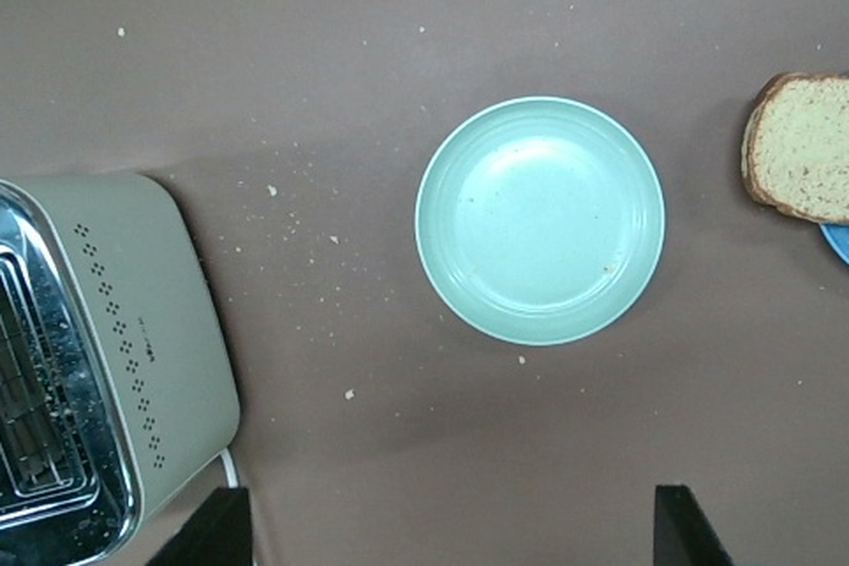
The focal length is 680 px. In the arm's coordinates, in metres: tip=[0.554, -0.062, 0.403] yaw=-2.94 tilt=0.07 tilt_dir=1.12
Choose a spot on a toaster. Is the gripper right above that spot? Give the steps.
Toaster: at (73, 302)
Going straight down, the gripper lands at: (507, 245)
Gap right in the image ≈ -0.252 m
Gap up in the image ≈ -0.005 m
Image right, in the arm's axes = (cos(yaw), sin(yaw)) = (cos(-2.94), sin(-2.94)) = (-0.980, -0.200)
Image up, in the arm's axes = (-sin(yaw), cos(yaw)) = (0.200, -0.980)
Move = gap right · image right + gap up · image up = -0.252 · (-0.980, -0.200) + (-0.005) · (0.200, -0.980) = (0.246, 0.055) m
New position = tip + move = (0.554, -0.062) + (0.246, 0.055) = (0.800, -0.007) m
Distance to move = √(0.246² + 0.055²) = 0.252 m
Lined up (within 0.02 m)? 0.252 ≥ 0.02, so no
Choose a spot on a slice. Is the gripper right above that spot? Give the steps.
Slice: at (835, 145)
Going straight down, the gripper lands at: (507, 245)
Gap right in the image ≈ 0.246 m
Gap up in the image ≈ 0.077 m
Image right, in the arm's axes = (cos(yaw), sin(yaw)) = (cos(-2.94), sin(-2.94)) = (-0.980, -0.200)
Image up, in the arm's axes = (-sin(yaw), cos(yaw)) = (0.200, -0.980)
Move = gap right · image right + gap up · image up = 0.246 · (-0.980, -0.200) + 0.077 · (0.200, -0.980) = (-0.226, -0.125) m
New position = tip + move = (0.554, -0.062) + (-0.226, -0.125) = (0.328, -0.187) m
Distance to move = √((-0.226)² + (-0.125)²) = 0.258 m
Lined up (within 0.02 m)? 0.258 ≥ 0.02, so no
